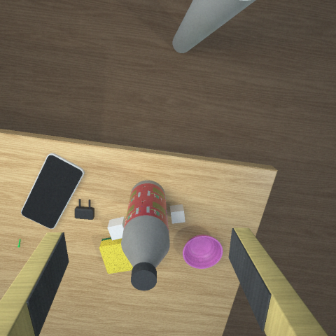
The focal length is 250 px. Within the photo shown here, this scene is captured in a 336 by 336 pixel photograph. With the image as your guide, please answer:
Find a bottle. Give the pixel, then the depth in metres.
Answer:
(146, 233), 0.322 metres

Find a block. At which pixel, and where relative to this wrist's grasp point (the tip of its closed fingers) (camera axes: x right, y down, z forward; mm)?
[177, 213], offset (26, 52, 361)

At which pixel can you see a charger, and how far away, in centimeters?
(84,211), 47.3 centimeters

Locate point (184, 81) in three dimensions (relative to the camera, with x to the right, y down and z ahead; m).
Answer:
(0.076, -0.419, 1.204)

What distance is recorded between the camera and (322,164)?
1397mm

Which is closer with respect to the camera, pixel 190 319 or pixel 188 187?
pixel 188 187

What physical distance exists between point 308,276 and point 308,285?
0.270 ft

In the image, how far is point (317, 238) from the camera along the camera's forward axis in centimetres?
156.5

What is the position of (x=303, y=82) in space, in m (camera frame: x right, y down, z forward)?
(0.647, -0.412, 1.241)

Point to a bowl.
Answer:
(202, 251)

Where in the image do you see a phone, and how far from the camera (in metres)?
[51,190], 0.460 metres

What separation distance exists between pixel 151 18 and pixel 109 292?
1.10 m

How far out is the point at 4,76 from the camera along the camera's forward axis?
1.14 m

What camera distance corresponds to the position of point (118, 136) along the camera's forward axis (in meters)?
1.28

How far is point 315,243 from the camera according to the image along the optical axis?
5.174ft

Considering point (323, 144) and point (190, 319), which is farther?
point (323, 144)

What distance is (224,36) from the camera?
114.9cm

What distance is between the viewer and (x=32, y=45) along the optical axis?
1108mm

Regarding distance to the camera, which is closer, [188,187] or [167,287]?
[188,187]

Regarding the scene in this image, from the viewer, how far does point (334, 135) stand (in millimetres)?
1343

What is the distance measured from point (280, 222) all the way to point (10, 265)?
4.631 ft

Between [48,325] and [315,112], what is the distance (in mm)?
1414
